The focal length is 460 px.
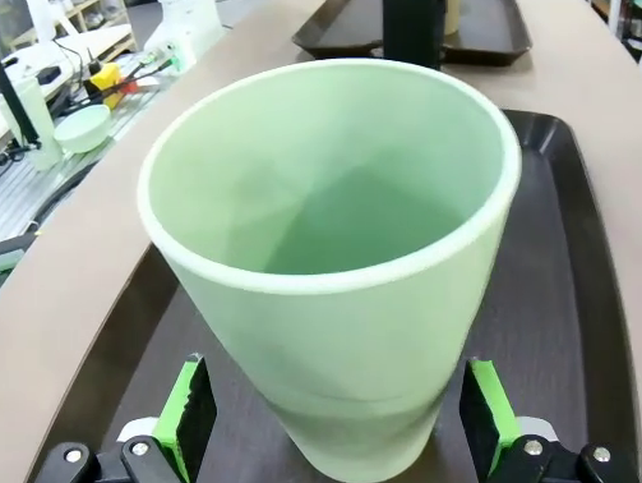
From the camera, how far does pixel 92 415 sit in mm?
221

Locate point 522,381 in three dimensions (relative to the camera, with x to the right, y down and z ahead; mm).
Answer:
(104, 72, 215)

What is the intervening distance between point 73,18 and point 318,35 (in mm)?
3037

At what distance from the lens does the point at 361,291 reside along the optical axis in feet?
0.231

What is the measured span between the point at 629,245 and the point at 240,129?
0.939 ft

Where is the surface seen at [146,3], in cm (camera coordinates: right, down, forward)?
(-209.7, -284.0, 474.0)

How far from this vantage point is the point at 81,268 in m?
0.328

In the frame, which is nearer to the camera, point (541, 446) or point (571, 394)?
point (541, 446)

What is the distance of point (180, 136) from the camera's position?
0.338 feet

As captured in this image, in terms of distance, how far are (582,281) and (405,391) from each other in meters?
0.197

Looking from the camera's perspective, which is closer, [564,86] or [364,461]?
[364,461]

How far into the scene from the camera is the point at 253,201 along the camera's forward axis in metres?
0.125

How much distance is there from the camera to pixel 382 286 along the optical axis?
7.0 centimetres

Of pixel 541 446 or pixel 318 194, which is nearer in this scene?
pixel 541 446

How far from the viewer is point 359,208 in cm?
13.5

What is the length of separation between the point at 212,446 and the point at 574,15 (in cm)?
75.9

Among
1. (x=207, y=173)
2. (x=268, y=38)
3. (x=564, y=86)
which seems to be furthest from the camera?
(x=268, y=38)

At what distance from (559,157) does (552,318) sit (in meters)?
0.149

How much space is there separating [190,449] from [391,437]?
63mm

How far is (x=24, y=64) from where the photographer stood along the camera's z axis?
3.402ft

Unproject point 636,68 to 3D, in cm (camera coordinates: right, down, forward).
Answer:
(40.2, -22.0, 46.3)

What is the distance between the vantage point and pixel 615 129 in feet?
1.214

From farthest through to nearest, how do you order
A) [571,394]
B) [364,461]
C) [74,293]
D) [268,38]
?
[268,38] → [74,293] → [571,394] → [364,461]
